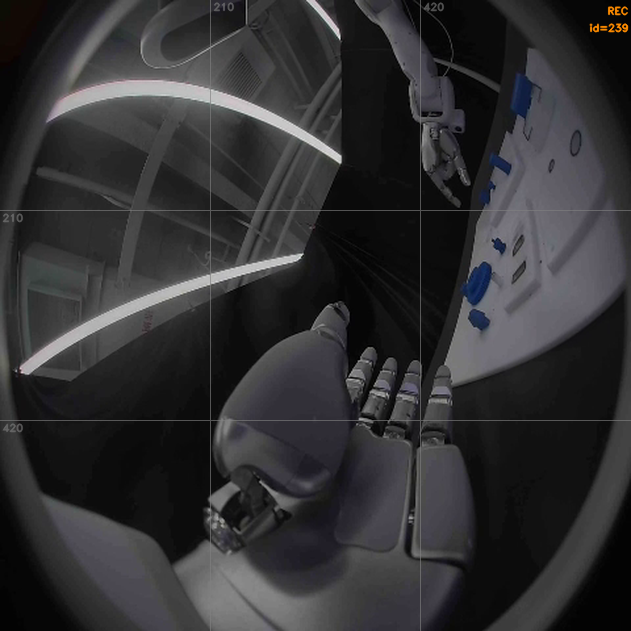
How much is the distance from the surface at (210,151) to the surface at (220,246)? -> 109 centimetres.
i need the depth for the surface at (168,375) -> 60 centimetres.
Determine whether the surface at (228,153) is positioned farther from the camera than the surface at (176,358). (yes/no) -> Yes.
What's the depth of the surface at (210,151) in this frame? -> 158 centimetres.
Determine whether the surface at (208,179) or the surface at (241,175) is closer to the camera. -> The surface at (208,179).
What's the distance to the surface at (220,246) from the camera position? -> 236 centimetres.
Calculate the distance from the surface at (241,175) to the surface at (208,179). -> 58 centimetres.
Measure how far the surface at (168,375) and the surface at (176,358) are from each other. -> 8 centimetres.
